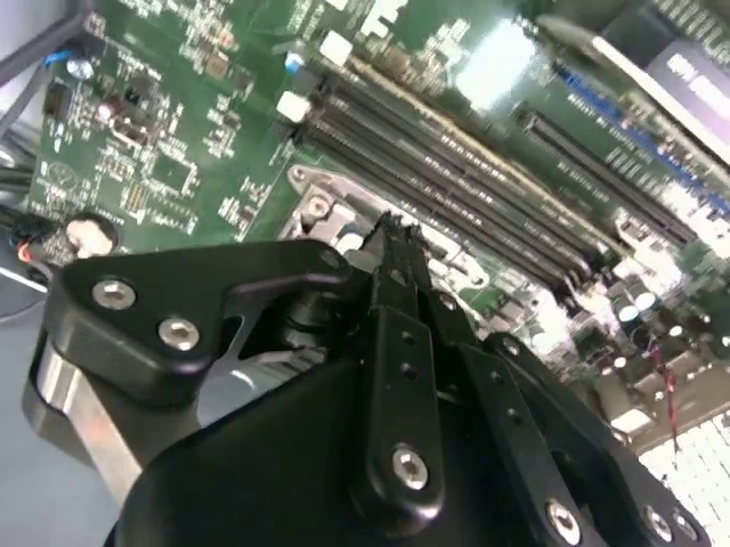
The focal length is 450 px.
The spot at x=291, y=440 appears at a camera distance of 6.7 cm.
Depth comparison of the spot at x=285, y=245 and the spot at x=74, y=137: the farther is the spot at x=74, y=137.
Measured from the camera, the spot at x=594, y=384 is 24.2 cm away.
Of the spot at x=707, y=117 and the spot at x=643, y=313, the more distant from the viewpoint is the spot at x=643, y=313.
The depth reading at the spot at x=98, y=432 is 6.7 cm.
